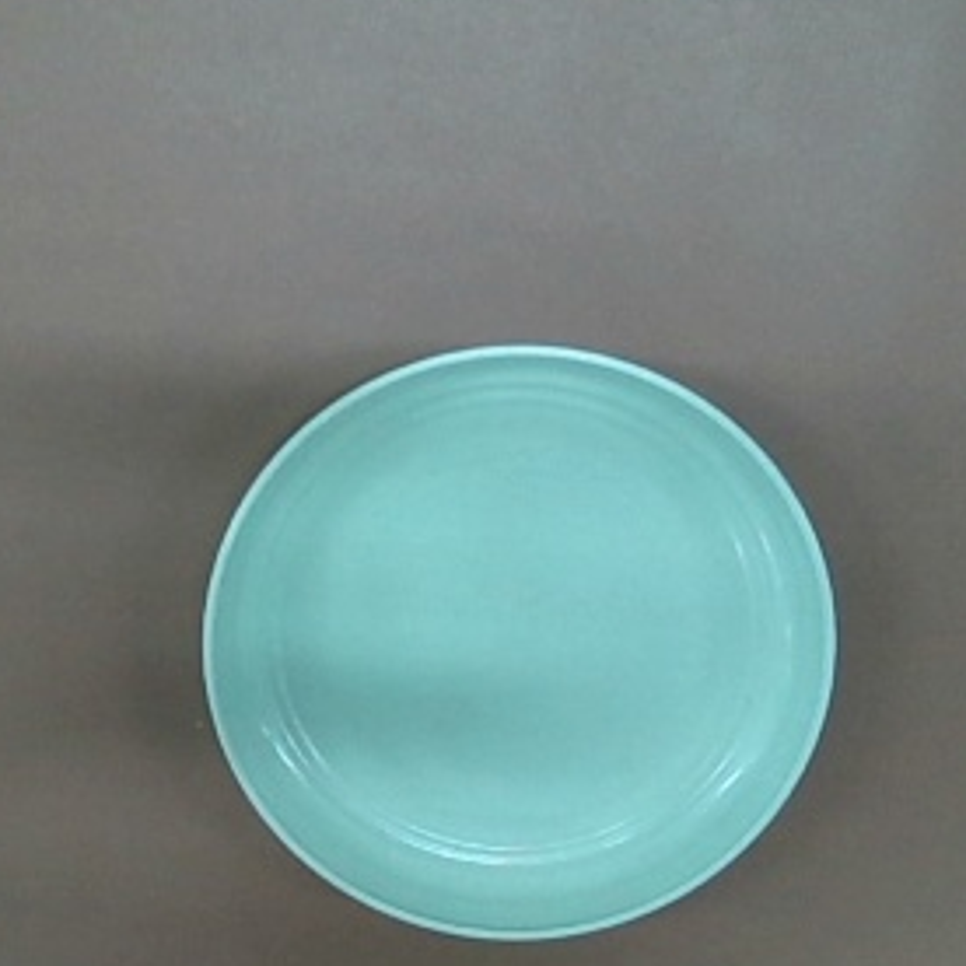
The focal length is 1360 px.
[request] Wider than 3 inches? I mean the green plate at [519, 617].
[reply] yes
